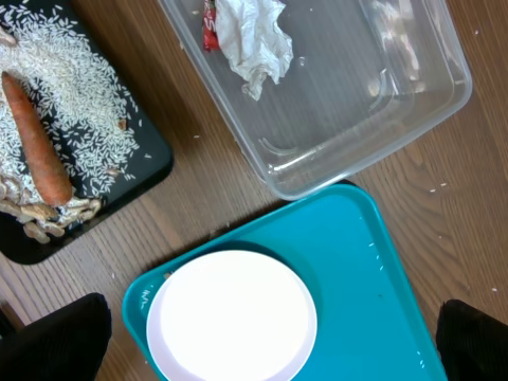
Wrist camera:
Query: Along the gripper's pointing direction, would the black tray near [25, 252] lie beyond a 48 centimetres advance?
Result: no
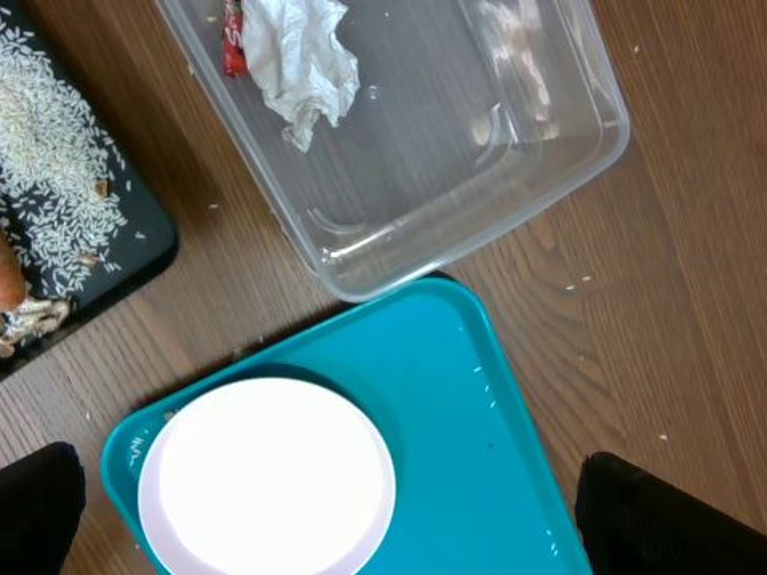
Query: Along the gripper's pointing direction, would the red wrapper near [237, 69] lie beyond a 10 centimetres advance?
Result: yes
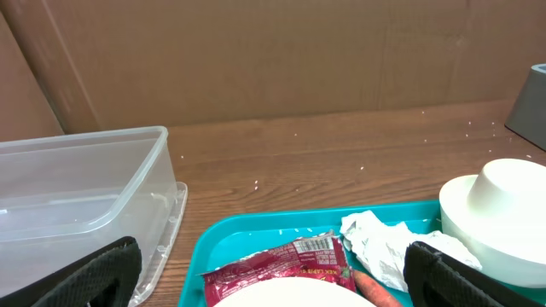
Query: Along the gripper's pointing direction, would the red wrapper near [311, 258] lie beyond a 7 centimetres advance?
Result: yes
